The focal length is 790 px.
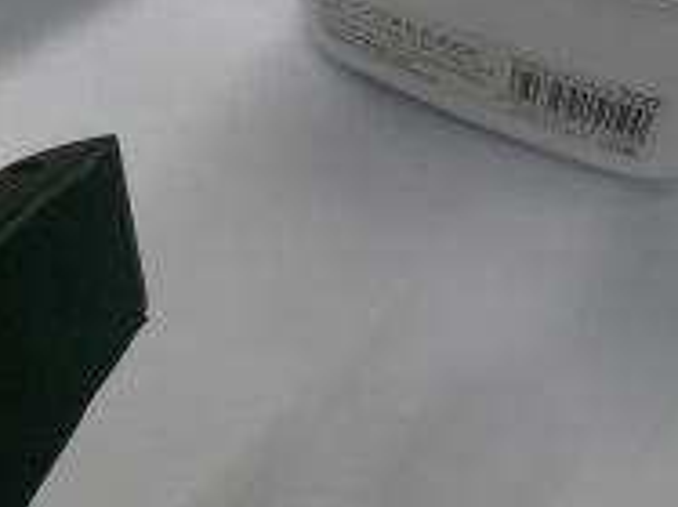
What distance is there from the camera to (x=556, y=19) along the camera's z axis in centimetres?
12.1

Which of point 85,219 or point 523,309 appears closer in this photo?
point 85,219

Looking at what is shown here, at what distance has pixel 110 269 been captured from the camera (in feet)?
0.30

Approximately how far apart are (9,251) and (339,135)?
100 millimetres

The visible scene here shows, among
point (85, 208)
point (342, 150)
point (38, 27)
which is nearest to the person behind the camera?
point (85, 208)

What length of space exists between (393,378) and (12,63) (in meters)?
0.12

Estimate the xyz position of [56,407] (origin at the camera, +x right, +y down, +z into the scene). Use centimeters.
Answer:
(-2.7, 1.5, 8.2)

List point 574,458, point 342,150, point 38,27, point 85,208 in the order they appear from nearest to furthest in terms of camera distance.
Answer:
point 85,208
point 574,458
point 342,150
point 38,27

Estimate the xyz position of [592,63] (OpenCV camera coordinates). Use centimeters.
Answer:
(4.2, -3.2, 12.5)

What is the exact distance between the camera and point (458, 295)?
146mm

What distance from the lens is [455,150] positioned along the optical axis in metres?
0.16

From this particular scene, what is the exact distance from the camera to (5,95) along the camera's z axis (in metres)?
0.18

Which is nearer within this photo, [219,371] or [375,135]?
[219,371]

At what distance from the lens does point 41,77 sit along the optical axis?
0.18 metres

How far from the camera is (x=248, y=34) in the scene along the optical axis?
18.3cm

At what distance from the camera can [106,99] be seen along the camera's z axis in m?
0.18

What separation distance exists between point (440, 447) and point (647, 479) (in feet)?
0.11

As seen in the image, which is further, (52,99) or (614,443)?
(52,99)

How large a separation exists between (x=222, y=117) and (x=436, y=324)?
0.07 meters

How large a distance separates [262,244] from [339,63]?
0.156 ft

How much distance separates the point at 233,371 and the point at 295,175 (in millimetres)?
42

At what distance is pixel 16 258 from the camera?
0.07 metres

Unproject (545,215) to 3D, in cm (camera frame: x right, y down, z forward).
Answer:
(4.1, -0.8, 15.2)
